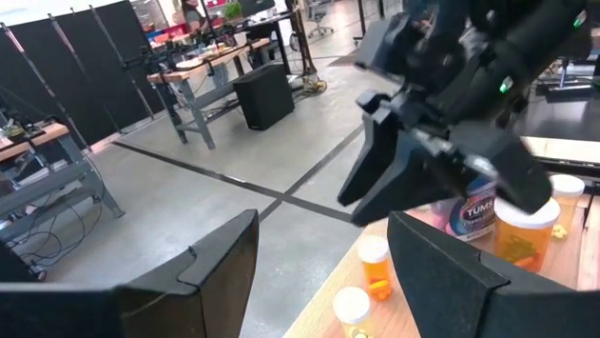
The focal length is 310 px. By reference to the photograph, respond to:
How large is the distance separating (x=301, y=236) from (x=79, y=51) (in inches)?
149.18

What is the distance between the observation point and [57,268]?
2.161m

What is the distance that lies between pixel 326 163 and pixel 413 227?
239.7cm

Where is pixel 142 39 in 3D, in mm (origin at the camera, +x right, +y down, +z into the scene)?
(-2155, -1766, 4197)

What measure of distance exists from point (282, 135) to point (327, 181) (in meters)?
1.035

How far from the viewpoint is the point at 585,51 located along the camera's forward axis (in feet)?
0.651

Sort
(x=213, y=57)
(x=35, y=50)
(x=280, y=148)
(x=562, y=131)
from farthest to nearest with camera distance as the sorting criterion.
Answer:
1. (x=35, y=50)
2. (x=213, y=57)
3. (x=280, y=148)
4. (x=562, y=131)

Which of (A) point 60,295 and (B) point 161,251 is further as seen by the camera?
(B) point 161,251

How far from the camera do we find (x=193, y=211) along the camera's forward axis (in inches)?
92.95

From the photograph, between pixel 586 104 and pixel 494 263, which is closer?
pixel 494 263

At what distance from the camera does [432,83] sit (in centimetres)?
20.9

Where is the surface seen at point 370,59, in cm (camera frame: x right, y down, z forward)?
(4.7, -7.2, 20.4)

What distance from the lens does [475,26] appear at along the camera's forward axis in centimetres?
20.4

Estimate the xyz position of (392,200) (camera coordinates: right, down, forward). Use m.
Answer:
(0.069, 0.023, 0.230)

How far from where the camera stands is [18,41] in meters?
3.346

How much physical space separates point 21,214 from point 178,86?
1658mm

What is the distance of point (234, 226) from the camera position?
9.0 centimetres

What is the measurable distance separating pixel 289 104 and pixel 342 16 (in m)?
3.396

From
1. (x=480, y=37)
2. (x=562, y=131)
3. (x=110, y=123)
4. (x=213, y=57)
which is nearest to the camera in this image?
(x=480, y=37)

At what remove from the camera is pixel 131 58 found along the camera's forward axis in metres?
4.191

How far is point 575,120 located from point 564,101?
291 mm

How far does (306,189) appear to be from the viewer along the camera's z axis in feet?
7.335

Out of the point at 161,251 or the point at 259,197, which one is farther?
the point at 259,197
